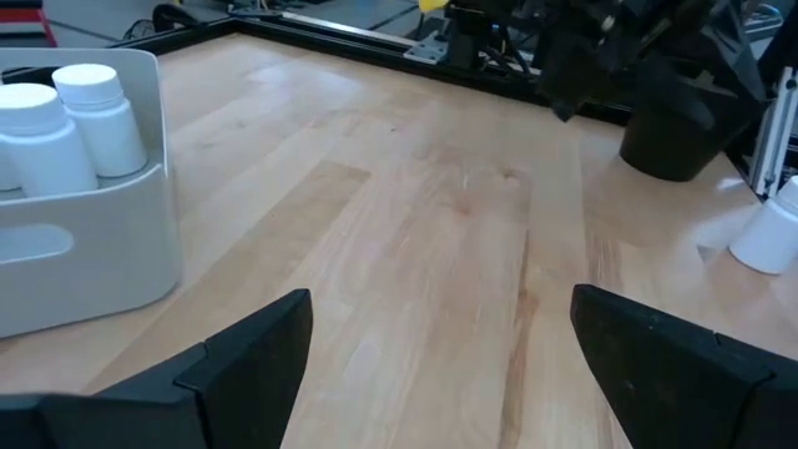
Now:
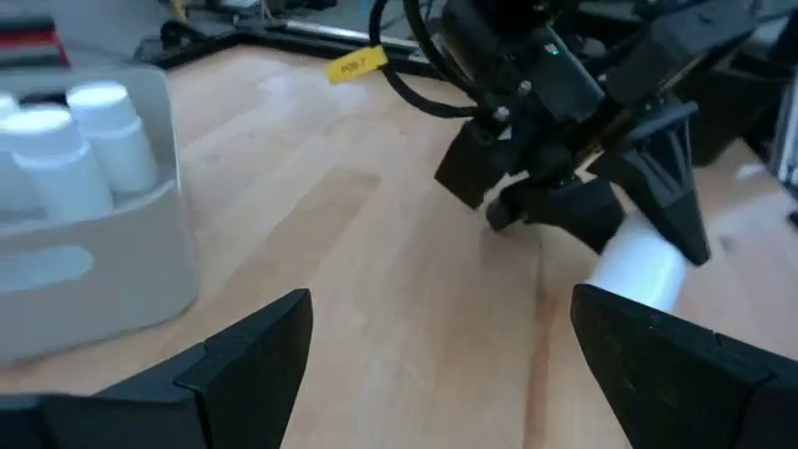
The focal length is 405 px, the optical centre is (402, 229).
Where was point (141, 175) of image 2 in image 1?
[127, 157]
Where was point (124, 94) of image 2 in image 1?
[113, 74]
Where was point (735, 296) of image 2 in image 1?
[710, 301]
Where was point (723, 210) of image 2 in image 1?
[701, 220]
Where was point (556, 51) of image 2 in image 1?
moved
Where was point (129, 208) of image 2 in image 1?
[114, 188]
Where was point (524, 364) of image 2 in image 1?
[504, 360]
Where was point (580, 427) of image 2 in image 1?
[556, 422]
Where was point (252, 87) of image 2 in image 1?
[244, 76]
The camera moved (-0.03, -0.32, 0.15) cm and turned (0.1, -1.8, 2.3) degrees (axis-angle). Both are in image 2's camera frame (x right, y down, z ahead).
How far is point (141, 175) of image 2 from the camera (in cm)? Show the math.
In image 1: (127, 157)
Lens distortion: small
With the camera's turn undone = (127, 157) rotated by (-0.1, 1.8, -2.3) degrees = (143, 170)
Disparity in y = 170 - 175 = -5 px, too small to triangulate
Depth by eye ≈ 31.1 cm
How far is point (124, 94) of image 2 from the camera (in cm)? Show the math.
In image 1: (113, 74)
Lens distortion: small
With the camera's turn undone = (113, 74) rotated by (-0.1, 1.8, -2.3) degrees = (126, 89)
Disparity in y = 89 - 94 = -5 px, too small to triangulate
Depth by eye ≈ 28.1 cm
